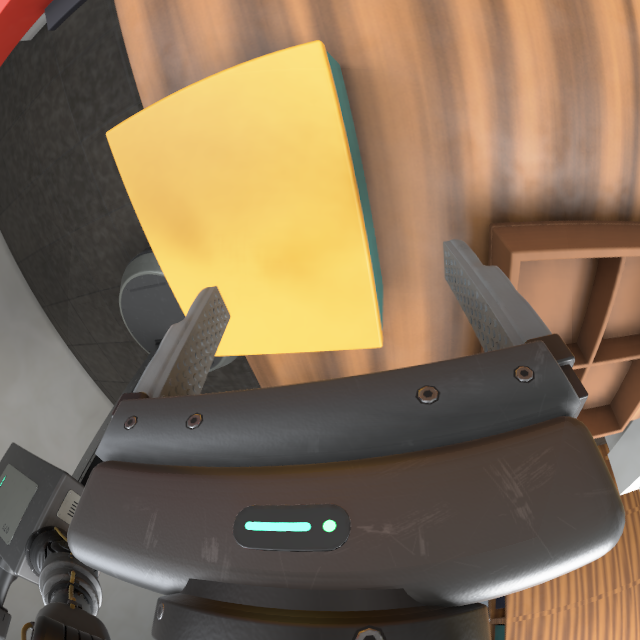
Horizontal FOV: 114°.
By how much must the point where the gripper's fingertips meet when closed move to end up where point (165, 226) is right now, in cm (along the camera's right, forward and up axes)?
(-10.2, 2.9, 4.0)

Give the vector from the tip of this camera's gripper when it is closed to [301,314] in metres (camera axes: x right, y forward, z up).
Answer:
(-0.016, 0.054, -0.016)

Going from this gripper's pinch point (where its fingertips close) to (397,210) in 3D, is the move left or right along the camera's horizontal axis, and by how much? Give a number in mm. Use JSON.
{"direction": "right", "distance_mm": 53}

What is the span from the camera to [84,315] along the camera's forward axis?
1558mm

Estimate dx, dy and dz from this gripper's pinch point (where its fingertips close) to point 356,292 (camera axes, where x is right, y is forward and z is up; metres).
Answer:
(0.017, 0.037, -0.003)

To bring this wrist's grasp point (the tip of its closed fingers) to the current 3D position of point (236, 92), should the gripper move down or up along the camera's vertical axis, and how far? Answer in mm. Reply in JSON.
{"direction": "up", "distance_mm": 93}

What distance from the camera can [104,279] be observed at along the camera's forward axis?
1.351 metres

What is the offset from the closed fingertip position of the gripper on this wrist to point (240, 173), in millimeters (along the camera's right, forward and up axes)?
(-47, 3, 58)

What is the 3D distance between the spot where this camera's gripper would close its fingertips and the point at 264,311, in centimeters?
7.2

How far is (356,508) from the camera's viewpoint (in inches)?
1.69

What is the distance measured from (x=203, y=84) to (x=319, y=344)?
0.577ft

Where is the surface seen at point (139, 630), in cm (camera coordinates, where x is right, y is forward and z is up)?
(-166.2, 160.6, -285.9)

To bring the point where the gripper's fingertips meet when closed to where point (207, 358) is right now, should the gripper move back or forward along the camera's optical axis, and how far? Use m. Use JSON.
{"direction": "back", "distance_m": 0.019}

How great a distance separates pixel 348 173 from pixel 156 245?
0.433ft

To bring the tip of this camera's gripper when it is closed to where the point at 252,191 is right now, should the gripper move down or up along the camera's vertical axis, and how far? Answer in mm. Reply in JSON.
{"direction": "up", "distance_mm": 50}

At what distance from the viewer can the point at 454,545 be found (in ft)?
0.112

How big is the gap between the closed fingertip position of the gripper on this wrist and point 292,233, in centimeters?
4.0

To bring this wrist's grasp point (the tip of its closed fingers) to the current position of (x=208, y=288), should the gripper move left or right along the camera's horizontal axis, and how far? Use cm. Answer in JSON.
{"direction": "left", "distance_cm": 6.0}

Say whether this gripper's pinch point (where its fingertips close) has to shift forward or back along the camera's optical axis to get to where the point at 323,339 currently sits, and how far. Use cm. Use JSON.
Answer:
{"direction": "forward", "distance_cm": 6.4}

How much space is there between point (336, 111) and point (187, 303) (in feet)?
0.527
